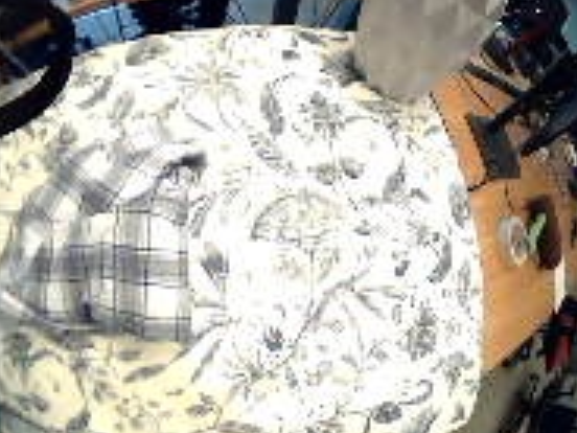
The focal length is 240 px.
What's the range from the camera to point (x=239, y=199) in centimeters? 27.3 cm
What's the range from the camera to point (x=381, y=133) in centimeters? 37.0 cm
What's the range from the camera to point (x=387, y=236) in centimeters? 30.8 cm
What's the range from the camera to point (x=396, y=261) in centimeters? 29.9 cm
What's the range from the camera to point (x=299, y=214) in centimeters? 28.7 cm
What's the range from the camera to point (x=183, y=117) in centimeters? 29.1 cm
